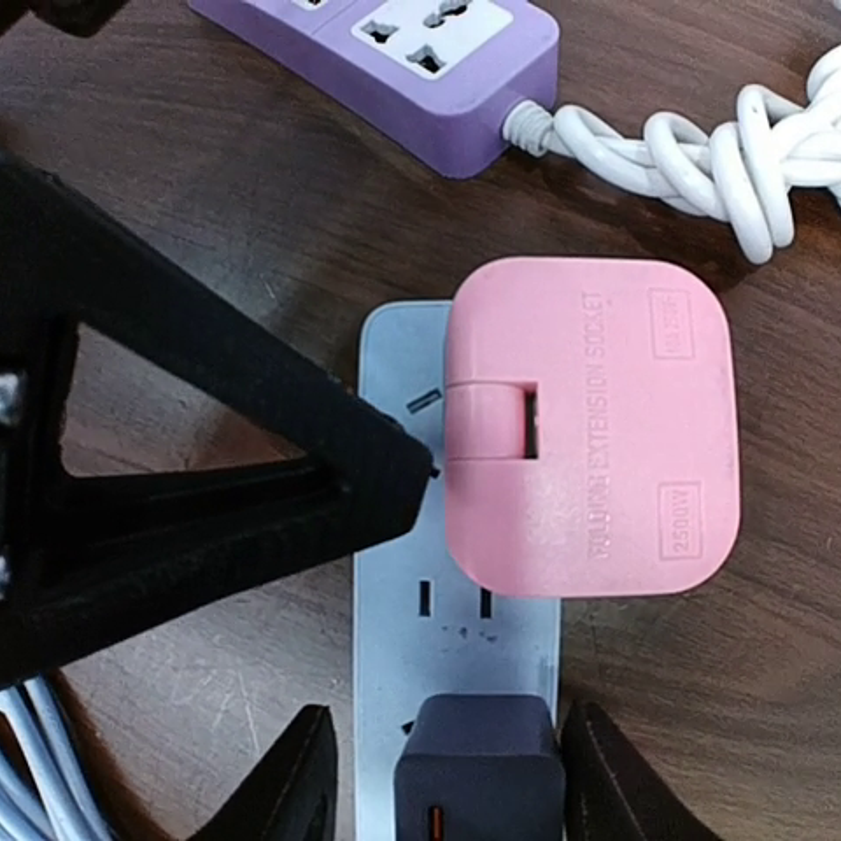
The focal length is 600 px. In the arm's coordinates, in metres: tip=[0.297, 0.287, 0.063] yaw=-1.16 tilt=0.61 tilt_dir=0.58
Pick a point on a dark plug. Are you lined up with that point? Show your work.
Dark plug: pixel (475, 771)
Going straight down, the gripper lands at: (449, 735)
Error right in the image ≈ 0.004 m
Error up in the image ≈ -0.005 m
Image right, in the arm's axes = (cos(yaw), sin(yaw)) = (cos(-1.16), sin(-1.16)) = (0.399, -0.917)
Image up, in the arm's axes = (-sin(yaw), cos(yaw)) = (0.917, 0.399)
Move = error right × image right + error up × image up = 0.004 × (0.399, -0.917) + (-0.005) × (0.917, 0.399) = (-0.003, -0.006) m
New position = tip + move = (0.297, 0.287) + (-0.003, -0.006) = (0.294, 0.281) m
Length of the move = √((-0.003)² + (-0.006)²) = 0.007 m
Lined up (within 0.02 m)? 0.007 < 0.02, so yes
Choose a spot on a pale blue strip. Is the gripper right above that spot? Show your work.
Pale blue strip: pixel (458, 640)
Going straight down, the gripper lands at: (449, 735)
Error right in the image ≈ -0.003 m
Error up in the image ≈ 0.009 m
Image right, in the arm's axes = (cos(yaw), sin(yaw)) = (cos(-1.16), sin(-1.16)) = (0.399, -0.917)
Image up, in the arm's axes = (-sin(yaw), cos(yaw)) = (0.917, 0.399)
Move = error right × image right + error up × image up = -0.003 × (0.399, -0.917) + 0.009 × (0.917, 0.399) = (0.007, 0.006) m
New position = tip + move = (0.297, 0.287) + (0.007, 0.006) = (0.304, 0.293) m
Length of the move = √(0.007² + 0.006²) = 0.009 m
Lined up (within 0.02 m)? 0.009 < 0.02, so yes
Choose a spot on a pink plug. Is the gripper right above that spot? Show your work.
Pink plug: pixel (589, 423)
Going straight down, the gripper lands at: (449, 735)
Error right in the image ≈ 0.026 m
Error up in the image ≈ 0.054 m
Image right, in the arm's axes = (cos(yaw), sin(yaw)) = (cos(-1.16), sin(-1.16)) = (0.399, -0.917)
Image up, in the arm's axes = (-sin(yaw), cos(yaw)) = (0.917, 0.399)
Move = error right × image right + error up × image up = 0.026 × (0.399, -0.917) + 0.054 × (0.917, 0.399) = (0.060, -0.002) m
New position = tip + move = (0.297, 0.287) + (0.060, -0.002) = (0.357, 0.285) m
Length of the move = √(0.060² + (-0.002)²) = 0.060 m
Lined up (within 0.02 m)? 0.060 ≥ 0.02, so no
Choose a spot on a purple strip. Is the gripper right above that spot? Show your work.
Purple strip: pixel (431, 60)
Going straight down, the gripper lands at: (449, 735)
Error right in the image ≈ -0.004 m
Error up in the image ≈ 0.156 m
Image right, in the arm's axes = (cos(yaw), sin(yaw)) = (cos(-1.16), sin(-1.16)) = (0.399, -0.917)
Image up, in the arm's axes = (-sin(yaw), cos(yaw)) = (0.917, 0.399)
Move = error right × image right + error up × image up = -0.004 × (0.399, -0.917) + 0.156 × (0.917, 0.399) = (0.141, 0.066) m
New position = tip + move = (0.297, 0.287) + (0.141, 0.066) = (0.438, 0.353) m
Length of the move = √(0.141² + 0.066²) = 0.156 m
Lined up (within 0.02 m)? 0.156 ≥ 0.02, so no
